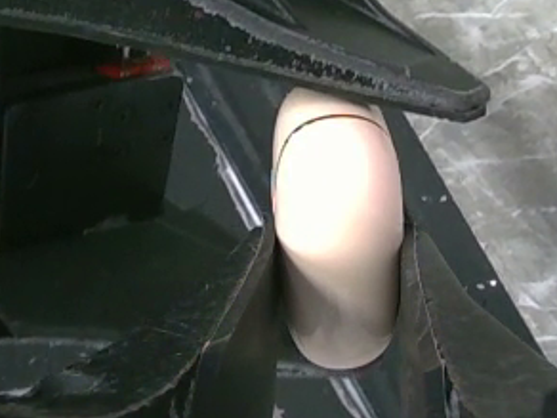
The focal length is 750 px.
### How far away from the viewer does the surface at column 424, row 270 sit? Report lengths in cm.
11.6 cm.

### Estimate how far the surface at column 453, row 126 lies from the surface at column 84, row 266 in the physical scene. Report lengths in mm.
I get 211 mm.

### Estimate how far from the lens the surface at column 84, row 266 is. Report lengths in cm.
Somewhere near 18.3 cm.

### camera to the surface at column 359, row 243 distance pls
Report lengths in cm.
Approximately 12.7 cm.

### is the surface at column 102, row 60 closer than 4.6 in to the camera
No.

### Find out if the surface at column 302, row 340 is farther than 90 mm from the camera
Yes.

